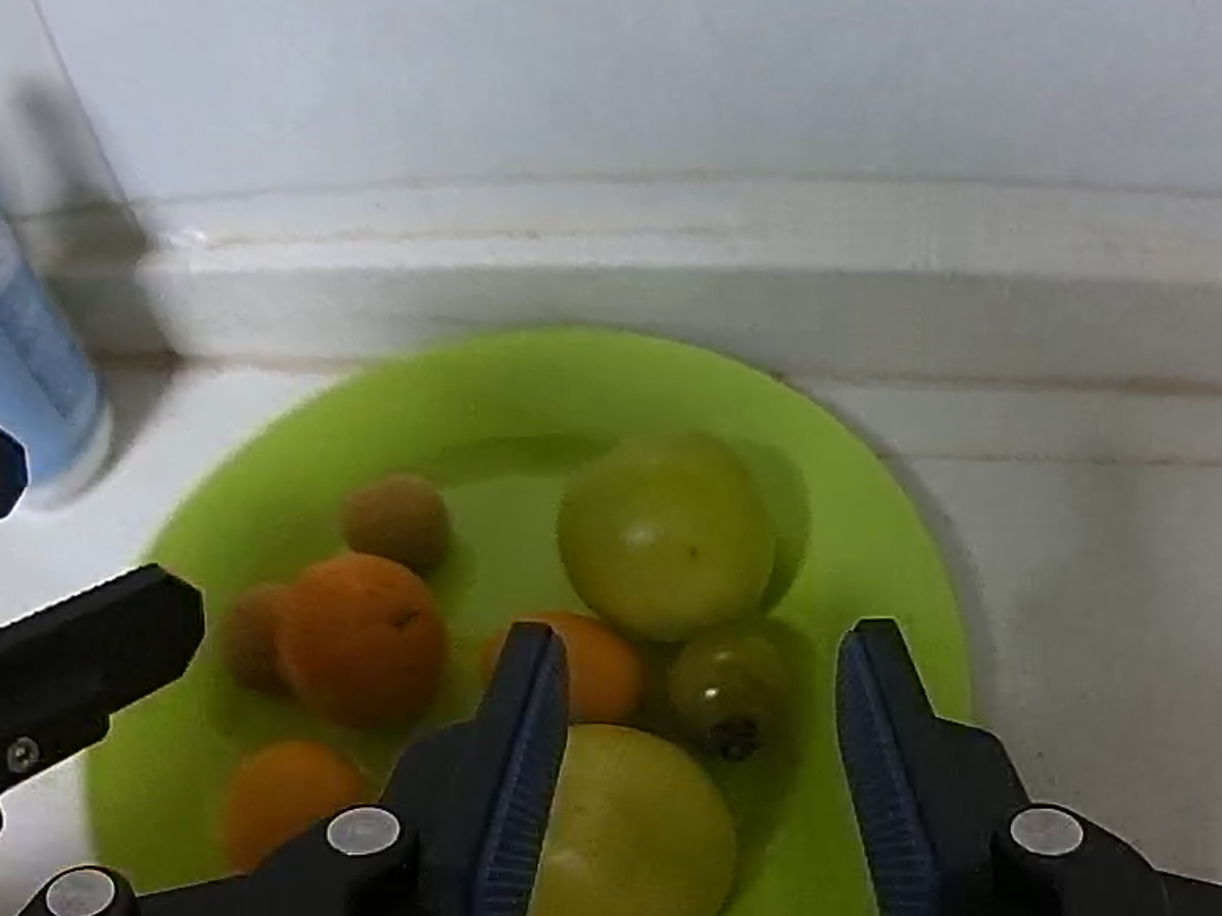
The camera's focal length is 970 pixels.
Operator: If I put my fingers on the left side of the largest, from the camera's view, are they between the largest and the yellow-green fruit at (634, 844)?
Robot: no
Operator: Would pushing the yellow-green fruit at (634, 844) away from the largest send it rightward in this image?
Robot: yes
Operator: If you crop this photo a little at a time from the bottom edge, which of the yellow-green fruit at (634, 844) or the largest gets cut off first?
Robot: the yellow-green fruit
